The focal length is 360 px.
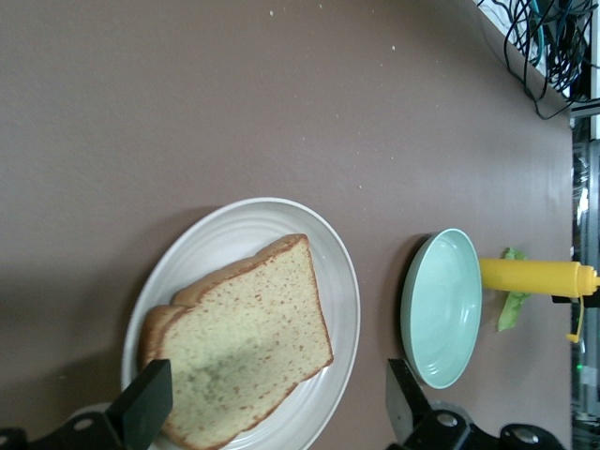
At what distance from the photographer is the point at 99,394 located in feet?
0.671

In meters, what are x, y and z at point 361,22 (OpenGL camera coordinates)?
(0.060, 0.212, -0.370)

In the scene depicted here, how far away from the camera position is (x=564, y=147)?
105.1 cm

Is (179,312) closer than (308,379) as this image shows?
Yes

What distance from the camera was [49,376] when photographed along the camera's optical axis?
188 millimetres

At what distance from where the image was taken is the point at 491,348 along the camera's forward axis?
2.096ft

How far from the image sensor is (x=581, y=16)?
90.3 centimetres

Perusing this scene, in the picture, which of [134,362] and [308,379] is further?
[308,379]

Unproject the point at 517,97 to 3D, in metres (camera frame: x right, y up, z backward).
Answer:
(0.440, 0.269, -0.737)

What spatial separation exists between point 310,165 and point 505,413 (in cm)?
67.6

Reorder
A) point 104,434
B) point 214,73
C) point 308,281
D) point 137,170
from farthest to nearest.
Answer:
point 308,281 → point 214,73 → point 137,170 → point 104,434

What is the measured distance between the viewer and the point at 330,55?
1.109 ft

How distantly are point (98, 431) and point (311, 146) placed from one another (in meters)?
0.264

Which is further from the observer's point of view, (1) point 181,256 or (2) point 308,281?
(2) point 308,281

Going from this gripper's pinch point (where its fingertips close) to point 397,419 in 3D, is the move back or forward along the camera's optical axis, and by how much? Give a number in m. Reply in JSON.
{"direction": "back", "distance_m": 0.035}

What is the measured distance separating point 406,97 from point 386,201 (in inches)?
5.22

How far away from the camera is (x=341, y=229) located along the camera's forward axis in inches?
13.82

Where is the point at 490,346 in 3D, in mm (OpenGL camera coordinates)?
(331, -206, -635)

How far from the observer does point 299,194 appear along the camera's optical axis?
0.312m

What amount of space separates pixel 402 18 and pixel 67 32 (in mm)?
367

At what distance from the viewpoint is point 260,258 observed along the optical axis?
26.3 centimetres

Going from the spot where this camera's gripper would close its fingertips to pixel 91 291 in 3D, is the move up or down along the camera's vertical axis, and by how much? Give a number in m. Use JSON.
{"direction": "up", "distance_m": 0.028}

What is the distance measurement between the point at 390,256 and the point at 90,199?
1.002 ft

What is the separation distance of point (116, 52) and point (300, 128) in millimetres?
148

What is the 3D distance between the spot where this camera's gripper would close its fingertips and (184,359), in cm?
8.5

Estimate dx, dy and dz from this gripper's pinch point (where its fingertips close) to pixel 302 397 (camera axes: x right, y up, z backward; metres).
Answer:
(0.010, -0.080, -0.140)

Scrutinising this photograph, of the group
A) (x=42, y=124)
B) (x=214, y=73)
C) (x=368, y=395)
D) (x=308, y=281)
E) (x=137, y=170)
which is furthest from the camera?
(x=368, y=395)
